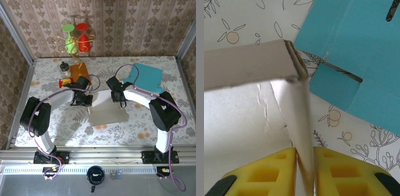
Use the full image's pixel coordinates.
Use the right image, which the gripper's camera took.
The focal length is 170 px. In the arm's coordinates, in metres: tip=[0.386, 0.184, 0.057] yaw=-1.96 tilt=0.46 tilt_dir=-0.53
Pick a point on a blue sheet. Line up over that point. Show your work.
Blue sheet: at (381, 51)
Where the gripper would land: (305, 155)
Gap right in the picture ≈ 0.056 m
Gap up in the picture ≈ 0.063 m
Picture right, in the arm's axes = (cos(yaw), sin(yaw)) = (cos(-1.96), sin(-1.96)) = (-0.379, -0.925)
Picture up, in the arm's axes = (-sin(yaw), cos(yaw)) = (0.925, -0.379)
Move = gap right × picture right + gap up × picture up = 0.056 × (-0.379, -0.925) + 0.063 × (0.925, -0.379) = (0.037, -0.076) m
Goal = tip + move = (0.386, 0.184) + (0.037, -0.076) = (0.423, 0.108) m
Distance to move = √(0.037² + (-0.076)²) = 0.085 m
Lined up before the move (within 0.02 m)? 0.085 ≥ 0.02, so no
